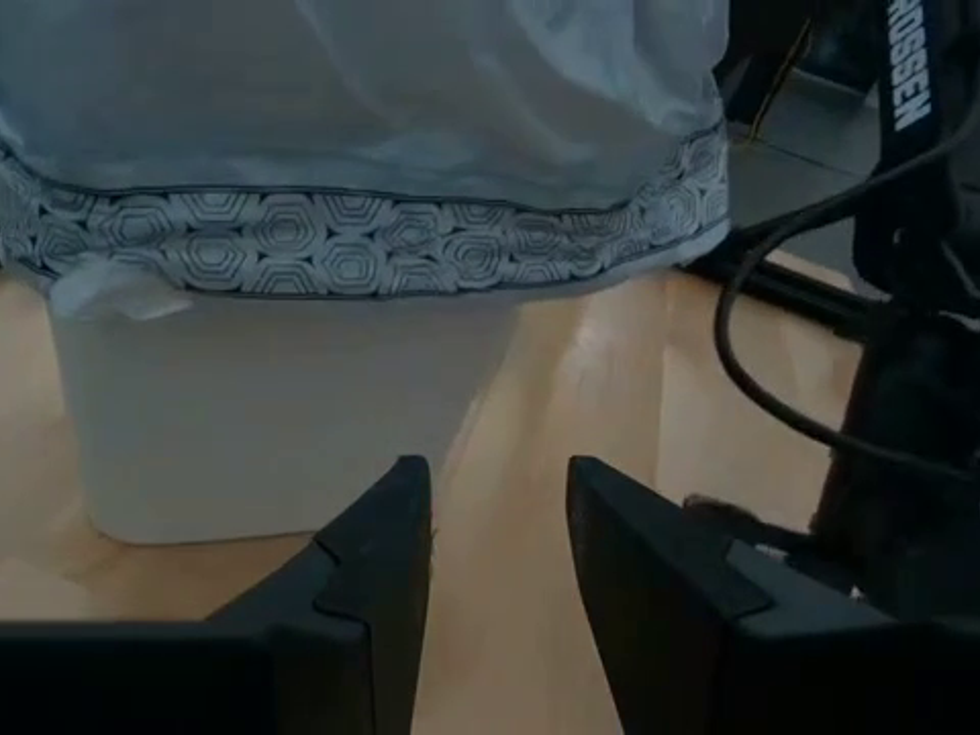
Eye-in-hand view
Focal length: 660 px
How far to go forward till I'm level with the pale bag near (339, 92)? Report lengths in cm. A rough figure will do. Digits only. 10
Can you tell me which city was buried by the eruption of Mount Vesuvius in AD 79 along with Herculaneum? Pompeii was buried by that eruption along with Herculaneum.
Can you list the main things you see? Pale draped material, light container, wooden surface, black equipment, cable
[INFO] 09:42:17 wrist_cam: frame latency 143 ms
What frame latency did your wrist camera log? 143 ms
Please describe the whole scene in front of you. A light-coloured container stands on a pale wooden surface, with thin whitish material draped over its upper part and a band of dark hexagon patterns near the material's edge. On the right there is black equipment with white lettering and a looping dark cable. My two dark gripper fingers reach in from the bottom.
Estimate the vertical offset, in the gripper's own frame, from the end-effector axis to the pale bag near (339, 92). Report lengths in cm. A rough figure will do. Digits only. Use signs: + is down. -7
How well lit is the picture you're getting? Rather dim
